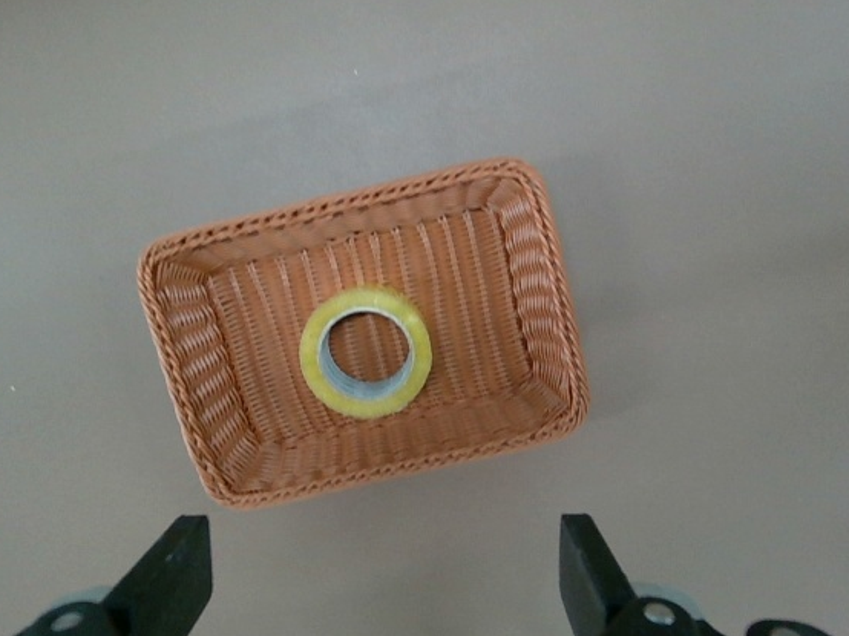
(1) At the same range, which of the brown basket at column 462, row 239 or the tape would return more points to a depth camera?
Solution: the brown basket
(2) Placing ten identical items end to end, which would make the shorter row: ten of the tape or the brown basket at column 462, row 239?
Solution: the tape
